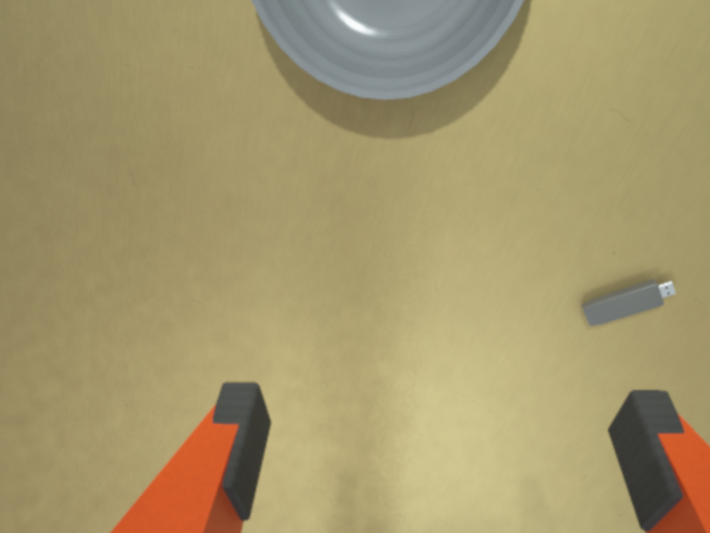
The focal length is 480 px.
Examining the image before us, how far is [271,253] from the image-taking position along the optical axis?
11.48 inches

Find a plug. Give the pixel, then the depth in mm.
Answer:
(627, 302), 246 mm

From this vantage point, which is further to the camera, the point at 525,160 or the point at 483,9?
the point at 525,160

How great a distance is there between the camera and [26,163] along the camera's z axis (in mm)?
303

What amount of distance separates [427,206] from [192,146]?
0.436 ft

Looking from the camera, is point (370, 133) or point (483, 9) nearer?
point (483, 9)

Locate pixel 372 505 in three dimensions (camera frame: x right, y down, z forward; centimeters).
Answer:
(1.4, 18.8, 37.2)

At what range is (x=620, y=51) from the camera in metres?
0.206

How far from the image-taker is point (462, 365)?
29.6cm

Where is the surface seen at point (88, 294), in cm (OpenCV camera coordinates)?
(-17.9, 1.9, 33.9)

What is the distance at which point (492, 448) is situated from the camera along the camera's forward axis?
320mm

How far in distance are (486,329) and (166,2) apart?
23.8 cm

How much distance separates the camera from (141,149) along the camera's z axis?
281mm

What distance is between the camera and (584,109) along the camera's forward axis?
21.9 centimetres

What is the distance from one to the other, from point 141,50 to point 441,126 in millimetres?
157

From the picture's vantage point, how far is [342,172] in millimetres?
259

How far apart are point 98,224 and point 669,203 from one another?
32.3 centimetres
